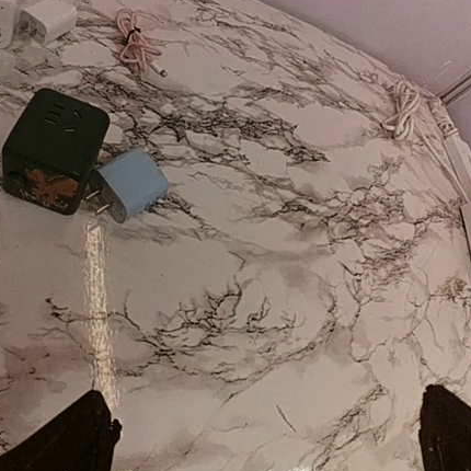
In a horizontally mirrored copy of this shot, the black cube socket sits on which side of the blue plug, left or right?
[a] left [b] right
[b]
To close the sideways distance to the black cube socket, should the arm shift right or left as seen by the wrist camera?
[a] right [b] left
[b]
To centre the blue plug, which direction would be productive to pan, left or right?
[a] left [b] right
[a]
